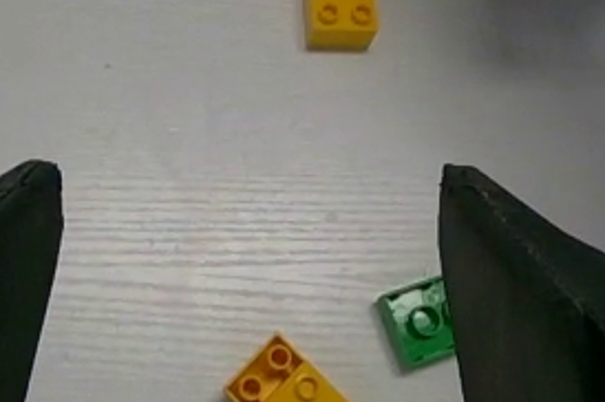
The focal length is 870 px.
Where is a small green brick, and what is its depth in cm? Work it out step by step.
Position in the image: (414, 310)
Opposite edges: (407, 286), (432, 361)
Size in pixels = √((432 - 407)² + (361 - 286)²) = 79 px
Physical size ≈ 3.3 cm
Depth = focal length × physical size / size in pixels = 870 × 3.3 / 79 = 36.3 cm
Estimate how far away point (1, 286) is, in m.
0.12
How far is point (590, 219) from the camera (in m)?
0.41
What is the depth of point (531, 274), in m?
0.09
